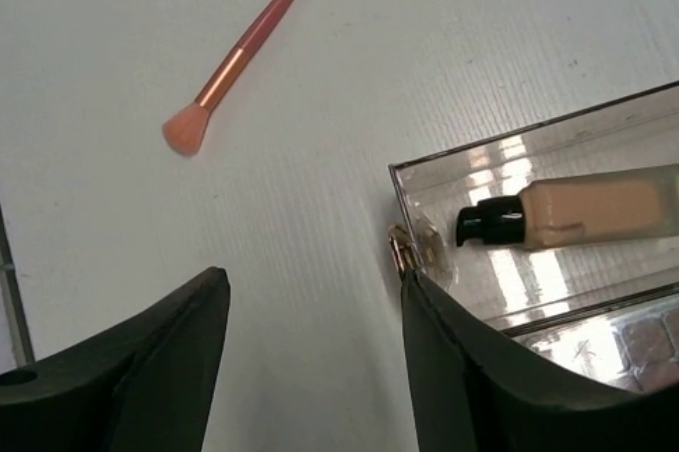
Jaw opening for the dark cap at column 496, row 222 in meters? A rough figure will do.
0.03m, roughly.
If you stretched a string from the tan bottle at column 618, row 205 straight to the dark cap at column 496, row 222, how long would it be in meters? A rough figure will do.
Around 0.05m, point to point.
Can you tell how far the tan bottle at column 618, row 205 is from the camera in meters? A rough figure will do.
0.24m from the camera.
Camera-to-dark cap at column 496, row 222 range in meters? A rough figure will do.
It's 0.26m away.
